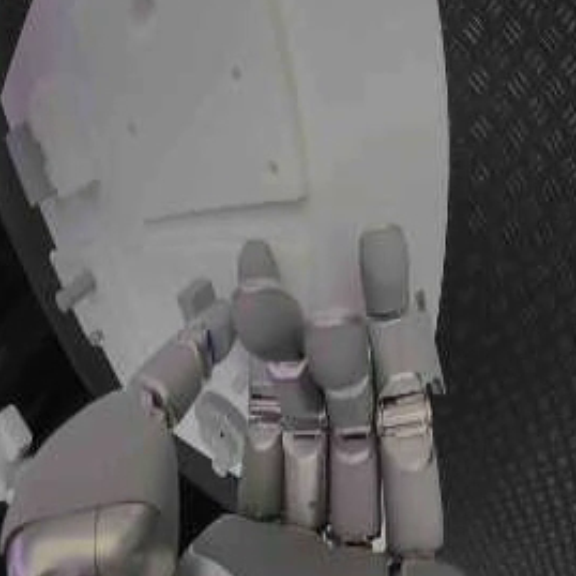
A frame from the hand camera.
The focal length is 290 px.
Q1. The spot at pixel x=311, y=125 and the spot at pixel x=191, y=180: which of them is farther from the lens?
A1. The spot at pixel x=191, y=180.

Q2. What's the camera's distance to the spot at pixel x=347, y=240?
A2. 11.4 cm.

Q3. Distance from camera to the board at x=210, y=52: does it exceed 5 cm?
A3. Yes.

